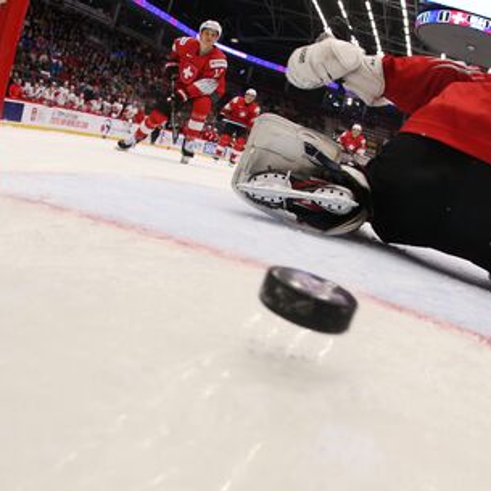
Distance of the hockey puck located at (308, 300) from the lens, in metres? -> 0.561 m, roughly.
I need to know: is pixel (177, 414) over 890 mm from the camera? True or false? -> false
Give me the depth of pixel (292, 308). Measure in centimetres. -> 56.3 cm or so.
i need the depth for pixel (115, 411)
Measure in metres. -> 0.518 m or so.
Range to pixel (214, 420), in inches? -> About 20.8 in from the camera.
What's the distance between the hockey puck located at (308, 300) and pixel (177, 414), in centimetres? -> Straight line: 12.9 cm.
